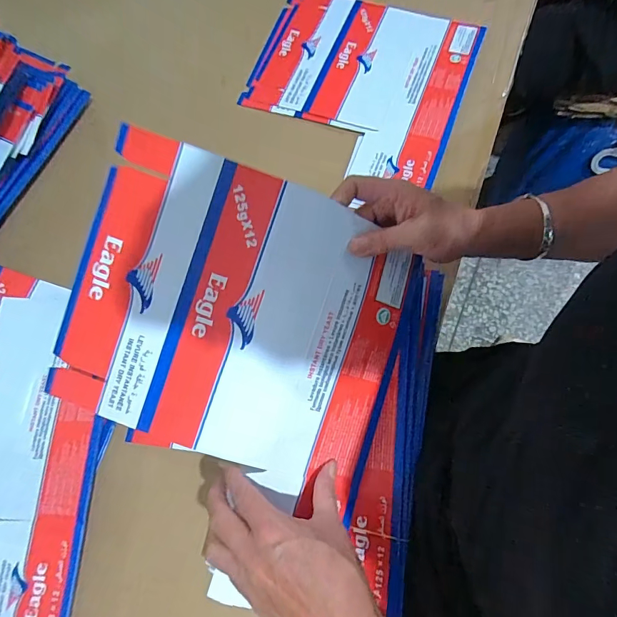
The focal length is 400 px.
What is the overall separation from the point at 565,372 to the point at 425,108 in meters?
0.400

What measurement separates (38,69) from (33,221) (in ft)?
0.654

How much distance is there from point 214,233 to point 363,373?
0.179 metres

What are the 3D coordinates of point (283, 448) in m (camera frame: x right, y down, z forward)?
(-0.021, 0.121, 0.351)

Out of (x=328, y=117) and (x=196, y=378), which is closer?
(x=196, y=378)

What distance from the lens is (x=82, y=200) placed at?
0.603m

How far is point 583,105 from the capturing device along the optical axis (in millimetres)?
806

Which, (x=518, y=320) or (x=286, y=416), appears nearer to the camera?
(x=286, y=416)

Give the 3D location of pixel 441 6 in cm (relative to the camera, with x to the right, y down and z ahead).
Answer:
(24.3, -55.1, 73.7)

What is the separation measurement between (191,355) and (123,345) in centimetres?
5.7

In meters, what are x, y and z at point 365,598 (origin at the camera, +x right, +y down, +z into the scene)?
(0.037, 0.190, 0.264)

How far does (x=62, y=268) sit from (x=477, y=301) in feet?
3.595

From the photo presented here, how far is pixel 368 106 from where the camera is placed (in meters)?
0.559

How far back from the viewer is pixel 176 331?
332 millimetres

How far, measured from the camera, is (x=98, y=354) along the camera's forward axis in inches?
13.32

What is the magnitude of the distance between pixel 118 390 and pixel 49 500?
0.172 meters

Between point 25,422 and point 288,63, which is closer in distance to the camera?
point 25,422

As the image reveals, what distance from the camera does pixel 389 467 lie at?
0.379 meters

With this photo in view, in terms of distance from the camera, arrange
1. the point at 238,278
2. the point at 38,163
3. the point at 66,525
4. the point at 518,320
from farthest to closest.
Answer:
the point at 518,320, the point at 38,163, the point at 66,525, the point at 238,278

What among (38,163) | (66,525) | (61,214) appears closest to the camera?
(66,525)

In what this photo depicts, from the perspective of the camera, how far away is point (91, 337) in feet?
1.107

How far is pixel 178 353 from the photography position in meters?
0.335

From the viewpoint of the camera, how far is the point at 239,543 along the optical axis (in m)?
0.297
